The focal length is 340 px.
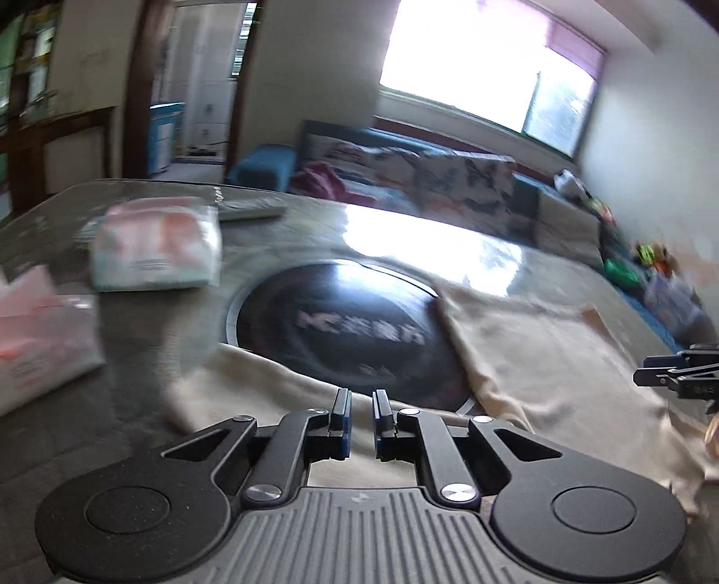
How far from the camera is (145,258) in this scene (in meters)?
0.252

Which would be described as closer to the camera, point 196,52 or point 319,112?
point 319,112

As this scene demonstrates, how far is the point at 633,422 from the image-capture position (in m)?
0.252

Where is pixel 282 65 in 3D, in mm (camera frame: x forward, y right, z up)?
(1477, -452, 1446)

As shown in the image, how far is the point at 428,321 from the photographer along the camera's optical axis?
1.101 feet

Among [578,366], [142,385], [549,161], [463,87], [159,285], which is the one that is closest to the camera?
[142,385]

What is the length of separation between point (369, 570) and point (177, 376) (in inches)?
8.29

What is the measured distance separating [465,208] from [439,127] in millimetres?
1013

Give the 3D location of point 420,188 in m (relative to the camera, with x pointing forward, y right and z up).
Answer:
(1.745, 0.326, 0.716)

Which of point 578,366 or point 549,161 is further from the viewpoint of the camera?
point 549,161

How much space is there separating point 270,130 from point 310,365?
190.5 cm

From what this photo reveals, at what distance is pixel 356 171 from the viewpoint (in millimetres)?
1647

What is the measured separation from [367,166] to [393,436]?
1.772 meters

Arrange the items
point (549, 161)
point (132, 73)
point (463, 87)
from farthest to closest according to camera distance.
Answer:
1. point (549, 161)
2. point (463, 87)
3. point (132, 73)

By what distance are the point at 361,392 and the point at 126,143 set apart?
8.016 feet

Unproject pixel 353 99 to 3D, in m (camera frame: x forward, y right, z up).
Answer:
(1.655, -0.048, 1.269)

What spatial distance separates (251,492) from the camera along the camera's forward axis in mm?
61

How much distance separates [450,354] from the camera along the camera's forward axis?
11.90 inches

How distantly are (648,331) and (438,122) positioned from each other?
7.816 ft

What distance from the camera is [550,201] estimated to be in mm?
1885

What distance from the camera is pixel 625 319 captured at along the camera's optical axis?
1.622 feet

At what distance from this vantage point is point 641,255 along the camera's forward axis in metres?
1.715

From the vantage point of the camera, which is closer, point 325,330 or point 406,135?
point 325,330
